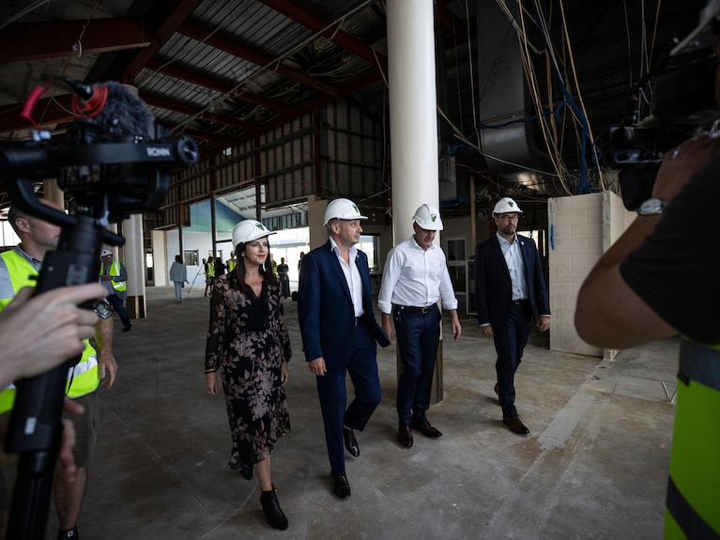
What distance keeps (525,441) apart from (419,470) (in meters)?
0.91

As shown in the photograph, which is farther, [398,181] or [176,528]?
[398,181]

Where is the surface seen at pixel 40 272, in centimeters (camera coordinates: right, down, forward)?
(-52, 0, 66)

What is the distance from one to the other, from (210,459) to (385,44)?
9.10 metres

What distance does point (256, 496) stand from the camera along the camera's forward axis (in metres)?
2.42

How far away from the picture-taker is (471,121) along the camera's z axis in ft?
33.9

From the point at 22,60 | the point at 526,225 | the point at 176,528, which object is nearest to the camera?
the point at 176,528

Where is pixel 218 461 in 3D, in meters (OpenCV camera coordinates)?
(-1.01, 1.38, 2.85)

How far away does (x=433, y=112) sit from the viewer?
12.0 ft

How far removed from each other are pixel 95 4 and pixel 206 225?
19.2 m

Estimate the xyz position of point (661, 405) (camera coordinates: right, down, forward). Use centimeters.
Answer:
(271, 121, 340)

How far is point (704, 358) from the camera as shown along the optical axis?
2.34 feet

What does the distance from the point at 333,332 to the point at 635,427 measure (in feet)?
8.38

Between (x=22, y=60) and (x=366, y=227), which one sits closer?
(x=22, y=60)

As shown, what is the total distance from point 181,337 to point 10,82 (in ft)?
18.8

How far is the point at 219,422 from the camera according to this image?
353 cm

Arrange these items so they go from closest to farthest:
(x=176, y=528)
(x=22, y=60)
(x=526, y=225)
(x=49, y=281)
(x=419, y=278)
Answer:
(x=49, y=281), (x=176, y=528), (x=419, y=278), (x=22, y=60), (x=526, y=225)

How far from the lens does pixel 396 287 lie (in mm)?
3272

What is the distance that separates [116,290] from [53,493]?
6655mm

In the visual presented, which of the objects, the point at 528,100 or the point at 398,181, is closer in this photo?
the point at 398,181

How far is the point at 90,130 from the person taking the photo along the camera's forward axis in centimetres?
75

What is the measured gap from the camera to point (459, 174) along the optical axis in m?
8.10

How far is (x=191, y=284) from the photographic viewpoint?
76.0ft
